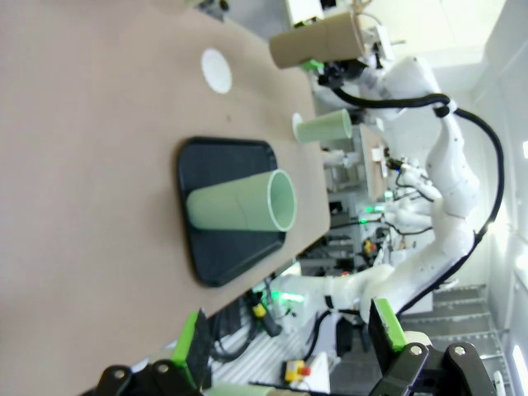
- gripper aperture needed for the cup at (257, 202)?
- 71mm
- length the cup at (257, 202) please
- 170mm
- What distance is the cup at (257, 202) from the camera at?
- 390mm
